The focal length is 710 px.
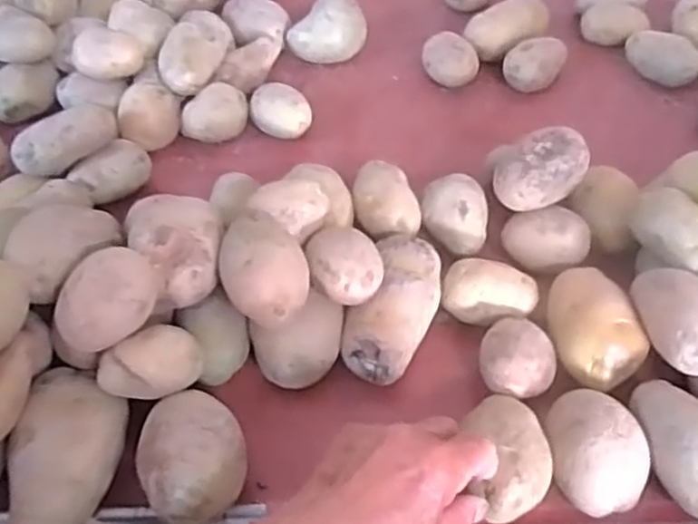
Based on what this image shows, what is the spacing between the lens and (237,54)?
68.0cm

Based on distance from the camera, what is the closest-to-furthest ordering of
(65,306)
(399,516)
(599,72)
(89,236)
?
(399,516) → (65,306) → (89,236) → (599,72)

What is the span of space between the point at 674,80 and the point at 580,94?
87 millimetres

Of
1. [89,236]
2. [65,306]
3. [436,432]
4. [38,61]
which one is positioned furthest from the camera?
[38,61]

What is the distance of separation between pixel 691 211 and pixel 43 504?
1.455 ft

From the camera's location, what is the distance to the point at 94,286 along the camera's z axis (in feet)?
1.342

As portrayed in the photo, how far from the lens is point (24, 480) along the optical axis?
40.1cm

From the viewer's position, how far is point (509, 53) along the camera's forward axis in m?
0.688

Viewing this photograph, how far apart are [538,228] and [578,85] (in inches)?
10.54

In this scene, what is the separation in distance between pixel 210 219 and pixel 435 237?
0.612 feet

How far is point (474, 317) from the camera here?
50.9cm

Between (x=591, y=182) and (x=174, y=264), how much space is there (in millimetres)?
328

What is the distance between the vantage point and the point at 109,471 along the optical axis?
42.2 centimetres

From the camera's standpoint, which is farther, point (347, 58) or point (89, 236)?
point (347, 58)

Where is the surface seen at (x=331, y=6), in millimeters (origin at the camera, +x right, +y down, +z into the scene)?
(-17, -252, 701)

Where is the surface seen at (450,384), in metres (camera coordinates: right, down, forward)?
(0.073, 0.088, 0.508)

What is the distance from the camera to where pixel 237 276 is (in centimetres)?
44.2

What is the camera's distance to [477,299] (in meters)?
0.506

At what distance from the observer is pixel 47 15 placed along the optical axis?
26.46 inches

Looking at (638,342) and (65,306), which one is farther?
(638,342)

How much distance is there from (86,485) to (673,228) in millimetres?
407

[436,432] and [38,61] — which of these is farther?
[38,61]

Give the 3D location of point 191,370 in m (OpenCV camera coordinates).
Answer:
(-0.098, 0.067, 0.440)
